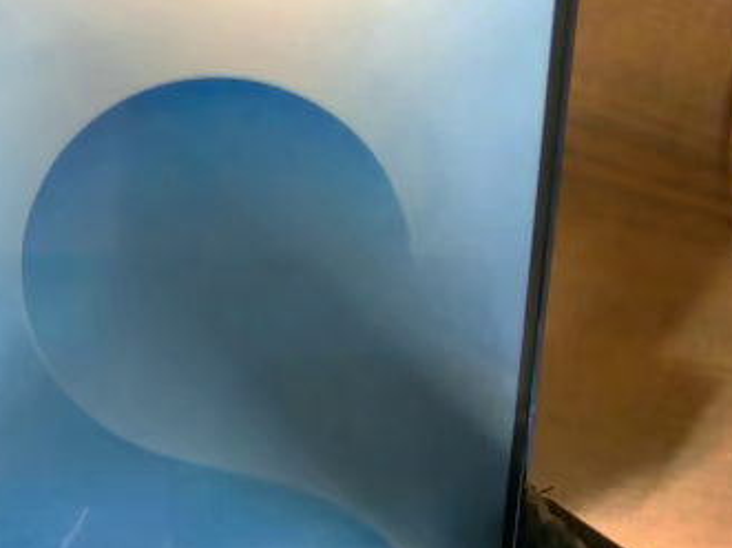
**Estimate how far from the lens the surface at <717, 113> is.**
Roughly 332 millimeters

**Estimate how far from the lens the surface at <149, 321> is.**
Roughly 79 millimeters

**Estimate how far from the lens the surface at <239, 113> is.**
Roughly 75 millimeters

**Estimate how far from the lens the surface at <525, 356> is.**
Roughly 90 millimeters

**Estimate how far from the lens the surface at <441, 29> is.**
Roughly 78 millimeters

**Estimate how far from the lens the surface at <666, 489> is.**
Roughly 395 millimeters

